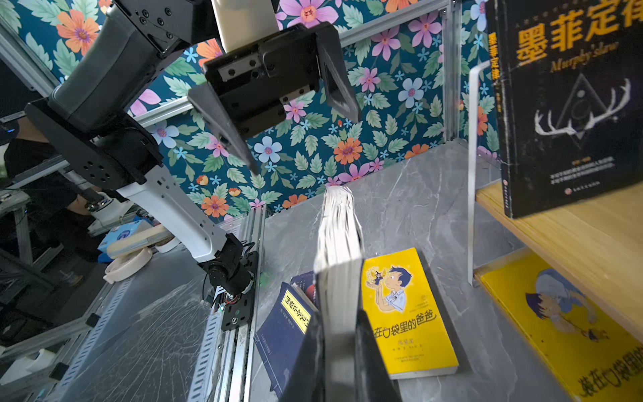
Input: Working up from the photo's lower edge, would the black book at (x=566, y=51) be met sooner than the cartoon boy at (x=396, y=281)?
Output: No
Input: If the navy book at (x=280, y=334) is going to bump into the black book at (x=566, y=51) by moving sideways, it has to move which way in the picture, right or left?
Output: Right
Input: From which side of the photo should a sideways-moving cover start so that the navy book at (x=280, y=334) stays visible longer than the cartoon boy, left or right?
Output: Right
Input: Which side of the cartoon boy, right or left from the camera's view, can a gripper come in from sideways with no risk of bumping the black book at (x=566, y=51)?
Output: Left
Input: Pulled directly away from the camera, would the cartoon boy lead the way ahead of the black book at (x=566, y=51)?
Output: Yes
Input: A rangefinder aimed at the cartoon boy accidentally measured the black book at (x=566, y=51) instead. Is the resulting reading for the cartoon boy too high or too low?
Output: Too low
